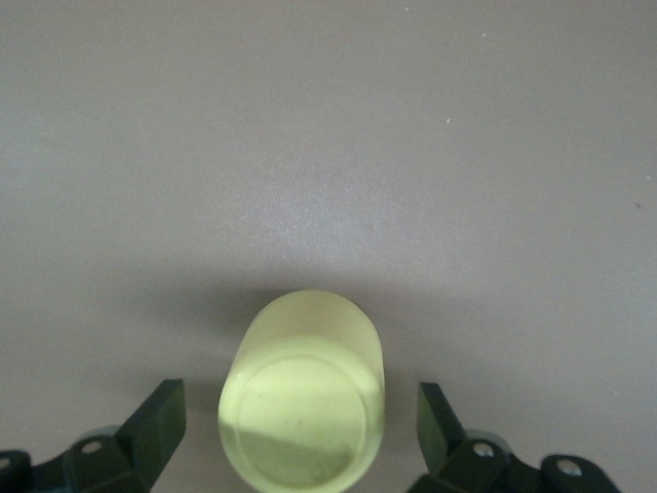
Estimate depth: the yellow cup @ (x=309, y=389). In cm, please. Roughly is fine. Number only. 13
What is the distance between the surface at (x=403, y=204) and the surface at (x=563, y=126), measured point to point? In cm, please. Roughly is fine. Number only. 10
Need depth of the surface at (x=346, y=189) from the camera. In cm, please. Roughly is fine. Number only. 21
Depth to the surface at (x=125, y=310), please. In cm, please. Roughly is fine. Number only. 21
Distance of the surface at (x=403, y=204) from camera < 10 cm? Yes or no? No.
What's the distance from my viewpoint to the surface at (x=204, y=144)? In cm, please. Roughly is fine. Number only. 21
